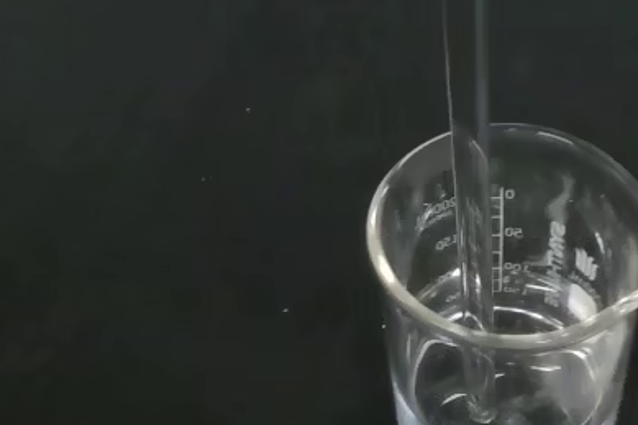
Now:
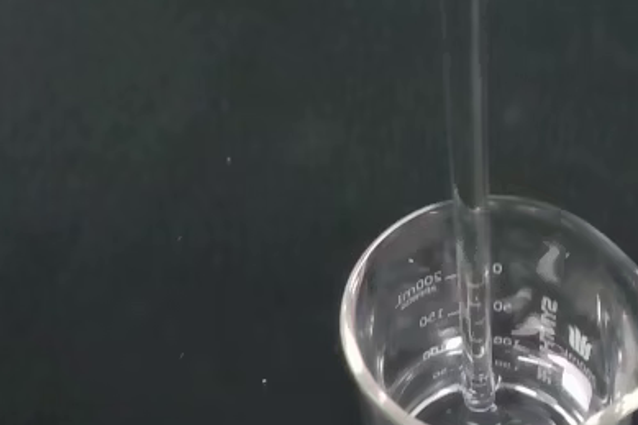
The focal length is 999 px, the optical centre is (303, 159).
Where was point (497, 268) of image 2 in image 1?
[510, 193]
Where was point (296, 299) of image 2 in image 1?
[314, 238]
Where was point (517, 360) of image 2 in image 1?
[525, 286]
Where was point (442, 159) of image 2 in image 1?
[451, 110]
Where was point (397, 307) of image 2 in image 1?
[417, 228]
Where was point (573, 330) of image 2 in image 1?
[579, 252]
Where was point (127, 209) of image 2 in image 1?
[151, 156]
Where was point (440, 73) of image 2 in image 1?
[449, 29]
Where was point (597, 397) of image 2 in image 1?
[601, 313]
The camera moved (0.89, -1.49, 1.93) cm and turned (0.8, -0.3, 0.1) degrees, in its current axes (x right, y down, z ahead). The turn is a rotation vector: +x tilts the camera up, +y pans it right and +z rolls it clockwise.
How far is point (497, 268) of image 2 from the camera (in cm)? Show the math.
Same point in image 1: (510, 193)
Lens distortion: small
Without the rotation = (510, 193) rotated by (-0.8, 0.3, -0.1) degrees = (516, 207)
Shift in y = 207 − 268 = -61 px
Pixels from centre = 207 − 159 = 48 px
Depth = (focal length × move down − pixels from centre × move ahead) / shift = (999 × (-1.49) − 48 × 1.93) / (-61) = (-1488.51 − 92.64) / (-61) = -1581.15 / (-61) = 25.9 cm
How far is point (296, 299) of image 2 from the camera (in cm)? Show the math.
Same point in image 1: (314, 238)
Lens distortion: small
Without the rotation = (314, 238) rotated by (-0.8, 0.3, -0.1) degrees = (319, 252)
Shift in y = 252 − 299 = -47 px
Pixels from centre = 252 − 159 = 93 px
Depth = (focal length × move down − pixels from centre × move ahead) / shift = (999 × (-1.49) − 93 × 1.93) / (-47) = (-1488.51 − 179.49) / (-47) = -1668 / (-47) = 35.5 cm
